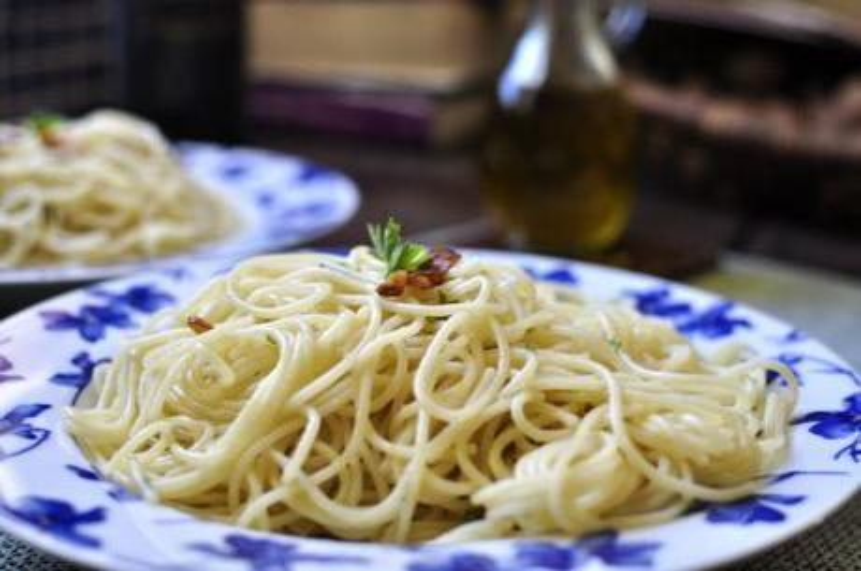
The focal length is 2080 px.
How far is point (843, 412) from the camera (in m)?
0.585
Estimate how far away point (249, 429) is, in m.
0.555
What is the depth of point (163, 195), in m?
0.863
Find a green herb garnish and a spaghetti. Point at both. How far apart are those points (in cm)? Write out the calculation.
Green herb garnish: at (395, 248), depth ≈ 59.7 cm
Spaghetti: at (427, 405), depth ≈ 55.4 cm
Gap in the image plane ≈ 4.4 cm
Depth gap = 59.7 - 55.4 = 4.3 cm
Distance = √(gap in the image plane² + depth gap²) = √(4.4² + 4.3²) = 6.2 cm
